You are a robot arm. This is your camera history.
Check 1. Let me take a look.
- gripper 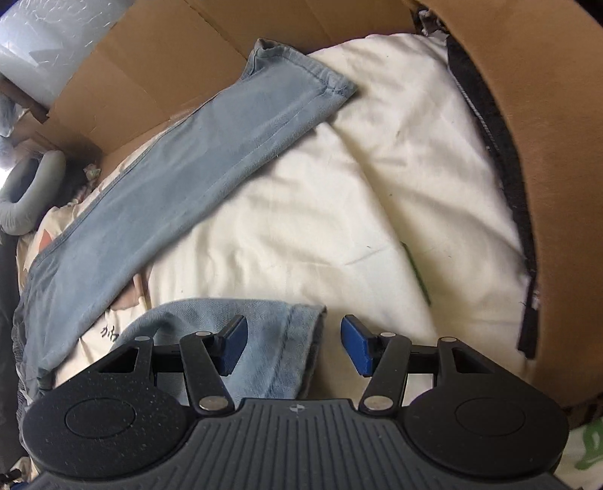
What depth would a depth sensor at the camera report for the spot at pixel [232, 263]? approximately 0.218 metres
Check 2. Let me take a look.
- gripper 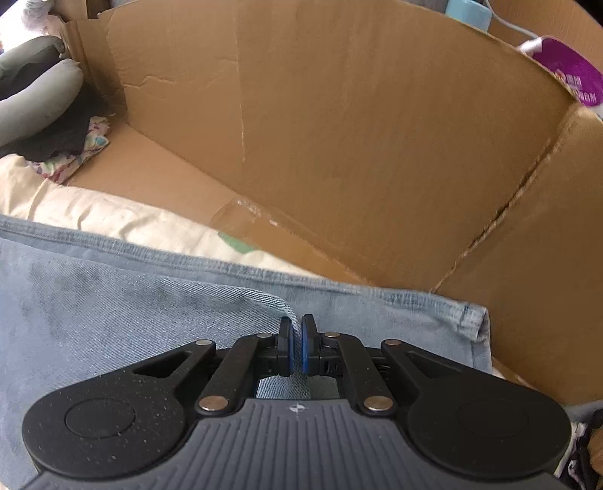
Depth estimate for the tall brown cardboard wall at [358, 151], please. approximately 0.164 metres
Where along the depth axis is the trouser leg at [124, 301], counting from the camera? approximately 0.165 metres
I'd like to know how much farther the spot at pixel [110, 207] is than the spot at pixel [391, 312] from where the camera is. approximately 0.039 metres
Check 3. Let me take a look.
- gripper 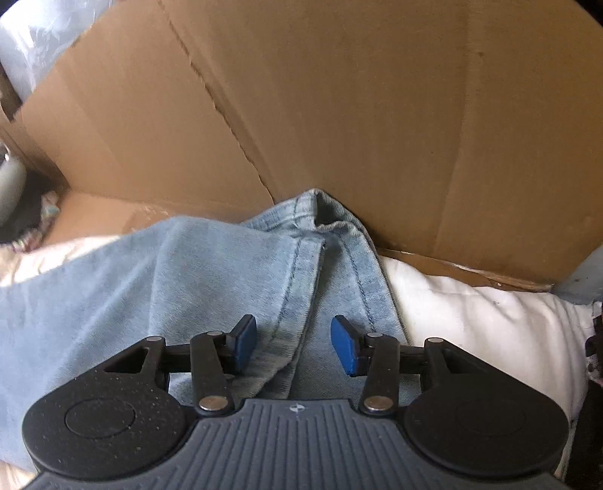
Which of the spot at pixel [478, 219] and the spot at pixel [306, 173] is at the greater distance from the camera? the spot at pixel [306, 173]
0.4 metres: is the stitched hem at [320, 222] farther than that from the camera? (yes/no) no
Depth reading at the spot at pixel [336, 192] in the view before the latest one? approximately 0.201 metres
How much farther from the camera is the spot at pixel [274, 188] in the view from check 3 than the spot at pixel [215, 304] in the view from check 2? 0.025 metres
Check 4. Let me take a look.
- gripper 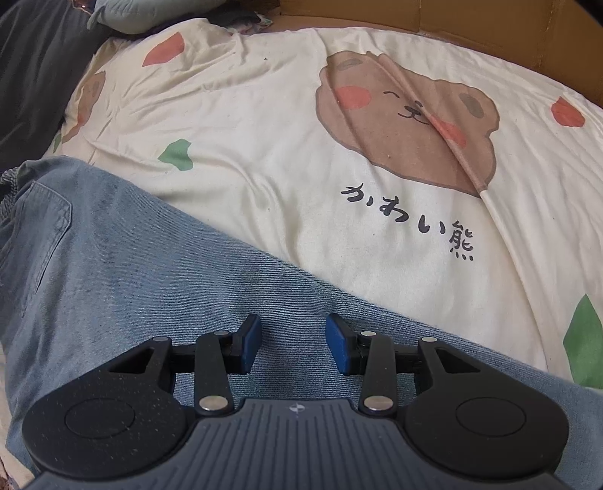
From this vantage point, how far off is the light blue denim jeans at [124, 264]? approximately 0.191 metres
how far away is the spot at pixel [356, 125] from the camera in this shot approximately 0.215 metres
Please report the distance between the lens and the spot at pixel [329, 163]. approximately 0.203 metres
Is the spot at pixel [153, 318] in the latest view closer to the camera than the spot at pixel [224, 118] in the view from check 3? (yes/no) no
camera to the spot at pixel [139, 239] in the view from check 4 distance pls approximately 0.196 metres
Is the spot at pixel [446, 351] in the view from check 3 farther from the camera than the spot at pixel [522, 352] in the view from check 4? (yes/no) no
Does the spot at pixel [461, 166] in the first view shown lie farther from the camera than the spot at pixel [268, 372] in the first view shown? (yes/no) yes
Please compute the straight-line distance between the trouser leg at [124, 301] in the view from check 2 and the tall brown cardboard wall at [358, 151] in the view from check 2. approximately 0.186 metres
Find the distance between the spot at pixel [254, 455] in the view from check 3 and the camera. approximately 0.041 metres
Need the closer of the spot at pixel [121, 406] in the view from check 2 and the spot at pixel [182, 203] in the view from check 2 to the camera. the spot at pixel [121, 406] in the view from check 2
